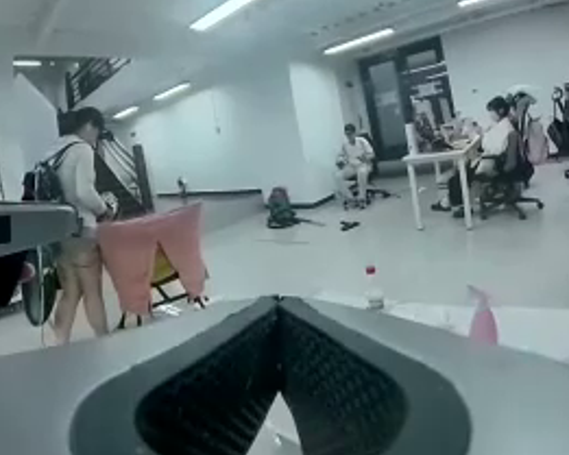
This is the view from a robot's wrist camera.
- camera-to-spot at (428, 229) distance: 318cm
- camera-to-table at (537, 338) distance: 85cm
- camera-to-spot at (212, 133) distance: 564cm
